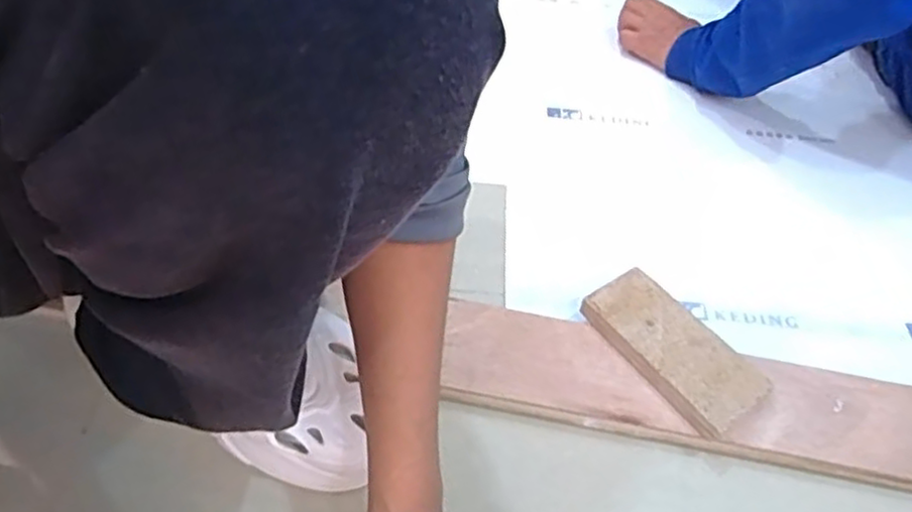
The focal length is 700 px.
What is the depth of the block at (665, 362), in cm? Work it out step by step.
Endpoints: (605, 285), (743, 414)
Real span ≈ 14.5 cm
Span in pixels = √((743 − 605)² + (414 − 285)²) = 189 px
Depth = focal length × real span / span in pixels = 700 × 14.5 / 189 = 53.7 cm
